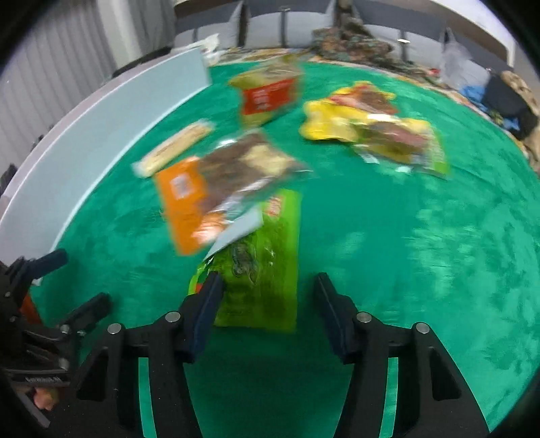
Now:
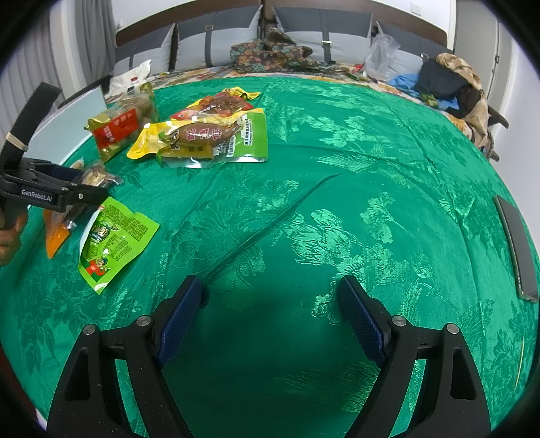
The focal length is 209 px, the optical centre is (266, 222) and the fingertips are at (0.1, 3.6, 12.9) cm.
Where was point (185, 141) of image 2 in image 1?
[392, 141]
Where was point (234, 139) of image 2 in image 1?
[428, 152]
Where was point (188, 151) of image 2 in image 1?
[389, 150]
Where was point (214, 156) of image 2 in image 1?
[412, 163]
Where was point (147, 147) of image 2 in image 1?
[328, 129]
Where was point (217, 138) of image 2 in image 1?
[418, 147]
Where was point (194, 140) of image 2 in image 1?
[400, 143]
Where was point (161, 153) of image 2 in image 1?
[360, 144]
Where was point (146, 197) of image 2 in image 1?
[355, 191]
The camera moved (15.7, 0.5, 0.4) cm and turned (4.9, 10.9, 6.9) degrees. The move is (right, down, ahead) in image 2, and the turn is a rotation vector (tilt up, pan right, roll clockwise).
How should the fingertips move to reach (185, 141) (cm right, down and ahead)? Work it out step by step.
Match in image 1: (392, 141)
Lens distortion: too large to triangulate
Depth ≈ 18.5 cm
Right of the camera ≈ -8.0 cm
Down from the camera ≈ -8.1 cm
Offset = (right, down, depth) - fingertips = (-8.0, -8.1, 18.5) - (0.1, 3.6, 12.9) = (-8.1, -11.7, 5.6) cm
Would closing now pinch that exact spot? no
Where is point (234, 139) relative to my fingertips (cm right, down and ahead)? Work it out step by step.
Match in image 1: (428, 152)
Lens distortion: too large to triangulate
Depth ≈ 18.8 cm
Right of the camera ≈ -3.1 cm
Down from the camera ≈ -8.0 cm
Offset = (right, down, depth) - fingertips = (-3.1, -8.0, 18.8) - (0.1, 3.6, 12.9) = (-3.2, -11.6, 5.9) cm
Would closing now pinch that exact spot? no
